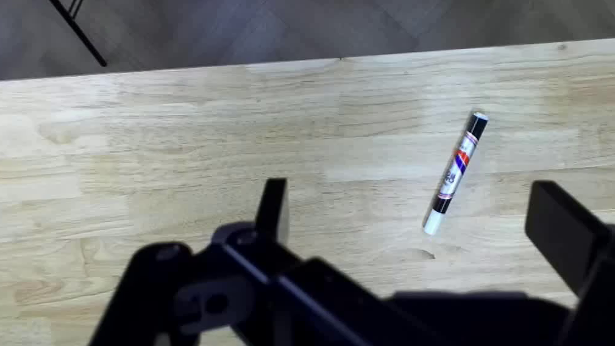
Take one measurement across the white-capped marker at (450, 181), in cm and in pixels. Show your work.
Physical size: about 14.8 cm
Edge pixels: (427, 233), (482, 113)
Size in pixels = sqrt((482 - 427)^2 + (233 - 113)^2) = 132 px
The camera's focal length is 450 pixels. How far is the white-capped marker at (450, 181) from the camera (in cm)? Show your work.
Depth = focal length * physical size / size in pixels = 450 * 14.8 / 132 = 50.5 cm
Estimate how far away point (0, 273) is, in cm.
54.9
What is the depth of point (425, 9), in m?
1.150
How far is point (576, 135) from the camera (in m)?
0.489
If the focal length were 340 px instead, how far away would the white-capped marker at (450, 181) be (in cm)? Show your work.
Depth = focal length * physical size / size in pixels = 340 * 14.8 / 132 = 38.1 cm
